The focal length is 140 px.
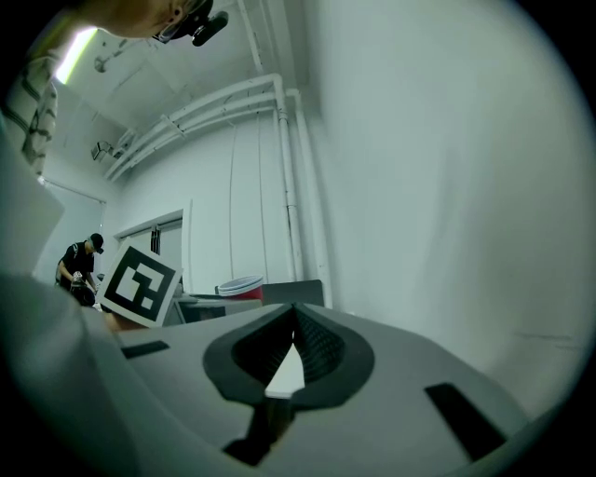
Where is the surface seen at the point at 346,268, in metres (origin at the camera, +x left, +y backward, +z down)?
(-0.373, -0.998, 0.241)

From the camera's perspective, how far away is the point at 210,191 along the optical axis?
3.972ft

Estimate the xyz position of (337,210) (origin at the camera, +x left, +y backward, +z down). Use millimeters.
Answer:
(-322, -1071, -204)

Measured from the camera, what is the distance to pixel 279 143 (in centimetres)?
114.7

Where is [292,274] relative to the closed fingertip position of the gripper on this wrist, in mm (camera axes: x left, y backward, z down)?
(17, -831, 206)

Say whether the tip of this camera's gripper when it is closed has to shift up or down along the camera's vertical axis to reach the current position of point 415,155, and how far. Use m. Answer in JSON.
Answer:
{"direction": "up", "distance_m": 0.285}

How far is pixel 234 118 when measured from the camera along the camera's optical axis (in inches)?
50.68

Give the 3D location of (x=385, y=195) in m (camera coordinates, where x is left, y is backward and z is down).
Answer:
(-0.366, -0.517, -0.170)

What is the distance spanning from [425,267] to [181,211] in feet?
6.13

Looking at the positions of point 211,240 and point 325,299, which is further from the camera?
point 211,240

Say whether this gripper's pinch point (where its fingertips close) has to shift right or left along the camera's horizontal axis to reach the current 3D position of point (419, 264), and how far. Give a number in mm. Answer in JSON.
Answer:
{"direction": "right", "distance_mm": 390}

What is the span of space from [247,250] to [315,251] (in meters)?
0.54

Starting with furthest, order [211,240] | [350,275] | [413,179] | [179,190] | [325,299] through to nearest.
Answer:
1. [179,190]
2. [211,240]
3. [350,275]
4. [325,299]
5. [413,179]

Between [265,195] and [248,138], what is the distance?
2.407 ft

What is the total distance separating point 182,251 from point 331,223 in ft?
4.48

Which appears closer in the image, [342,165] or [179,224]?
[342,165]

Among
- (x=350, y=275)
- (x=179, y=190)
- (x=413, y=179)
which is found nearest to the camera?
(x=413, y=179)

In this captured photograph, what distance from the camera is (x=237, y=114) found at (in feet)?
3.92

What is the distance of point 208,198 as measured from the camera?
120.2 cm

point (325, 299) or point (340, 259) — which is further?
point (340, 259)

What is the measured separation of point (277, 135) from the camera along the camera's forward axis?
3.820 feet

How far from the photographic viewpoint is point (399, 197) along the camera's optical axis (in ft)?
1.38

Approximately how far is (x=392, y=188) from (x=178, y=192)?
188.7cm

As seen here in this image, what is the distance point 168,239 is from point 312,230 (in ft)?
5.68

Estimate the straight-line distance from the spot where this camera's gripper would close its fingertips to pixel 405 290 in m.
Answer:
0.54

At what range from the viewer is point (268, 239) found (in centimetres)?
108.5

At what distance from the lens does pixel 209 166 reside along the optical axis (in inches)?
49.70
